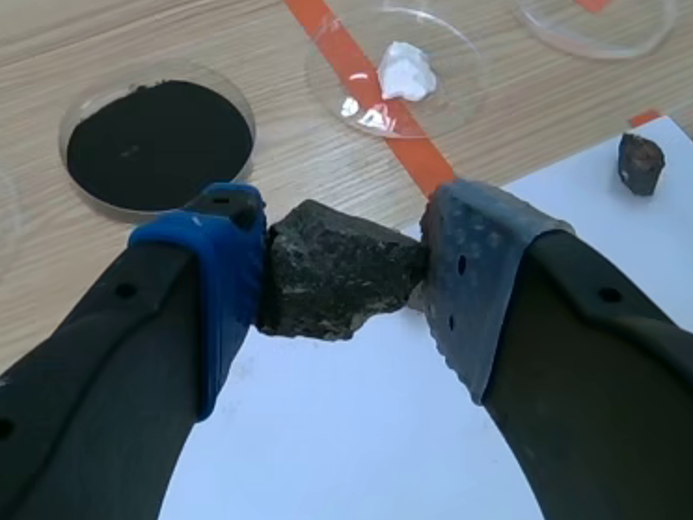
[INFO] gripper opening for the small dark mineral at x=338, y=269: 3cm
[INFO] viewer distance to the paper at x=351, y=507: 26cm
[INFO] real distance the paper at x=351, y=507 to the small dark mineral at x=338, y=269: 15cm
